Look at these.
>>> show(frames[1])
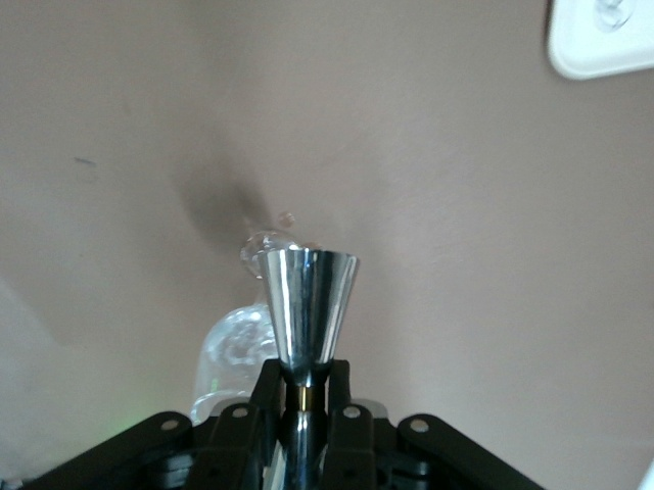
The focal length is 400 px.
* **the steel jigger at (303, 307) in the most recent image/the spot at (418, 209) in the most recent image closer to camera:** the steel jigger at (303, 307) in the most recent image
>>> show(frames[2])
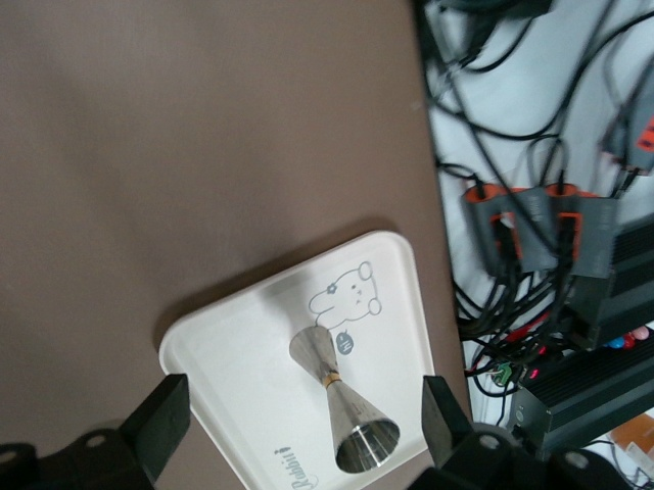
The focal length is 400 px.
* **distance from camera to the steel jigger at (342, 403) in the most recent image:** 10.6 in
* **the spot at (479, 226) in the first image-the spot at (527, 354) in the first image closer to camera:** the spot at (479, 226) in the first image
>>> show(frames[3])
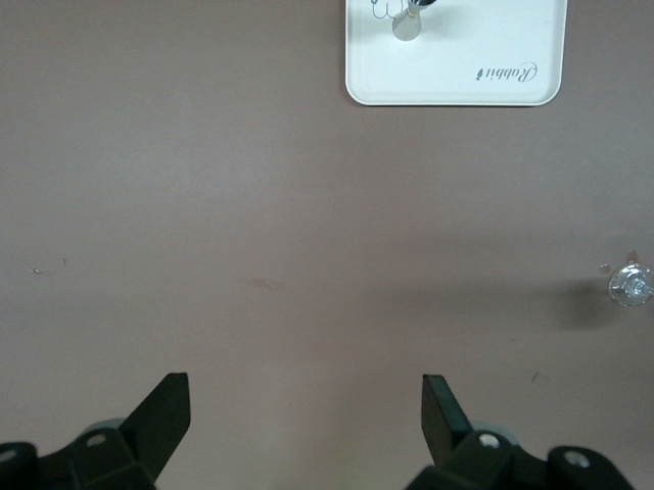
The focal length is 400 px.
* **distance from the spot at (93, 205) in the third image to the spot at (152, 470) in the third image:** 23.1 in
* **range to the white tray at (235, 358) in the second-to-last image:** 13.1 in
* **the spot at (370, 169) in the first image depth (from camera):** 14.9 in
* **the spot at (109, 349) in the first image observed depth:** 21.0 in
